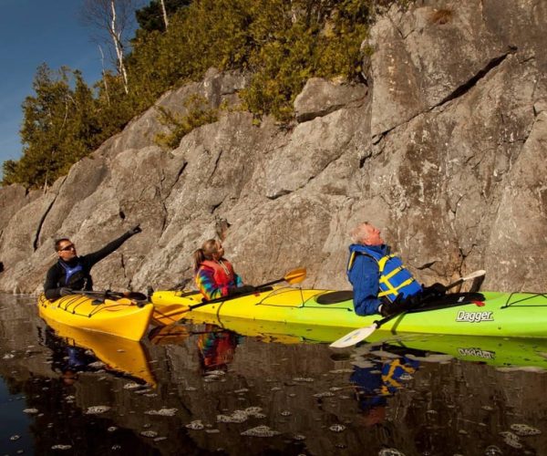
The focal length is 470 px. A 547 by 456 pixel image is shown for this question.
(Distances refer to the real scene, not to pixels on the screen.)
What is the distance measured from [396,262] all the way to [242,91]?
33.3 feet

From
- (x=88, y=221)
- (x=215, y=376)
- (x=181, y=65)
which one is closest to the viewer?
(x=215, y=376)

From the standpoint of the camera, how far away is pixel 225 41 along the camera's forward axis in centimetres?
1638

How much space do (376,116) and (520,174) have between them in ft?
11.7

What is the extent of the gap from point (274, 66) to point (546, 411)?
12.1m

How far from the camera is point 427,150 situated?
948 centimetres

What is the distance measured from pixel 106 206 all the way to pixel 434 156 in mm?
11323

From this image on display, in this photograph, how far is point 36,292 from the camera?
15.5 meters

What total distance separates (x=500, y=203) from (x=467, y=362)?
4.17 meters

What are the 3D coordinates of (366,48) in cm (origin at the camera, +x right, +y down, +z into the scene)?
(224, -429, 1134)

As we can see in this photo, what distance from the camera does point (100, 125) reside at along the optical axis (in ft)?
73.5

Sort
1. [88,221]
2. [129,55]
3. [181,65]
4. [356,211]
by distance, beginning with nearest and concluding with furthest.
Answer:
1. [356,211]
2. [88,221]
3. [181,65]
4. [129,55]

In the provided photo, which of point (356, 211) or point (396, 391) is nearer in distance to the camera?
point (396, 391)

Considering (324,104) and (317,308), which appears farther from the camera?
(324,104)

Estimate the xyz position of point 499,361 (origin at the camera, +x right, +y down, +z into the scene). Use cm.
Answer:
(218, 129, 459)

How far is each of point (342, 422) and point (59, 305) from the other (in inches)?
277

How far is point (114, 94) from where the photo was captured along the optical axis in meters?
23.7

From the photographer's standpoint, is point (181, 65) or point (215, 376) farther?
point (181, 65)

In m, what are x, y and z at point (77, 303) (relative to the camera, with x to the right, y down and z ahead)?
(-3.48, 1.33, 8.40)

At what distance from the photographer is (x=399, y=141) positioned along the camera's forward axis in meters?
9.81

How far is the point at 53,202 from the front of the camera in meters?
20.9

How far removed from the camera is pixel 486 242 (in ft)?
26.4

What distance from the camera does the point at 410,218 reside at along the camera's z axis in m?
9.19
